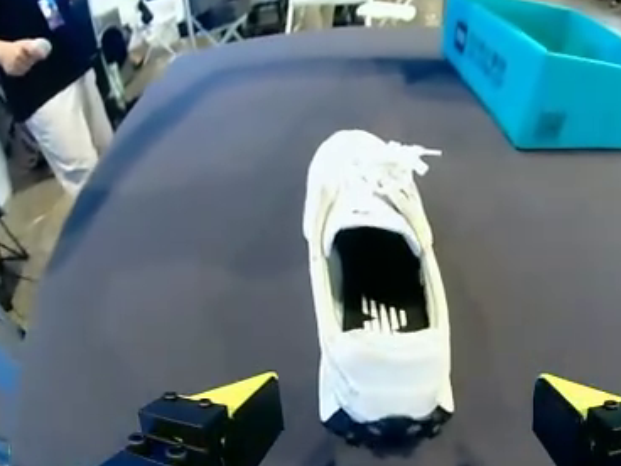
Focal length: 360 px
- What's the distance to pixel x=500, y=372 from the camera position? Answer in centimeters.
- 22.2 centimeters
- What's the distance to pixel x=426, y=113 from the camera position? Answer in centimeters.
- 46.4 centimeters
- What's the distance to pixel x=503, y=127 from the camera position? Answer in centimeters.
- 41.3 centimeters
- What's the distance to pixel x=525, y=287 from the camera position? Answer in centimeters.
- 26.4 centimeters
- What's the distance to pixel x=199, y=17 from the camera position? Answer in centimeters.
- 209.6 centimeters
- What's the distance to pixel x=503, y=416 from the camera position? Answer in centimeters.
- 20.0 centimeters
